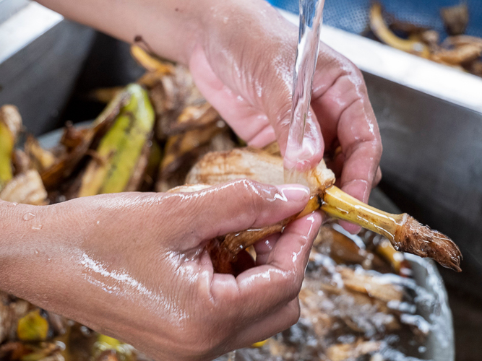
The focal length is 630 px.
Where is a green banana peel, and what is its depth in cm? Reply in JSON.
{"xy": [121, 146], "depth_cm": 45.0}
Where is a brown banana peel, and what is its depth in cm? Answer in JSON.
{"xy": [320, 200], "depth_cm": 30.9}
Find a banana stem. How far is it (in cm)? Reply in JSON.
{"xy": [392, 227], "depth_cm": 28.8}
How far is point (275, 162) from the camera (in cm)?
33.6
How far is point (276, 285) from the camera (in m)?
0.275
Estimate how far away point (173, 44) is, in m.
0.411
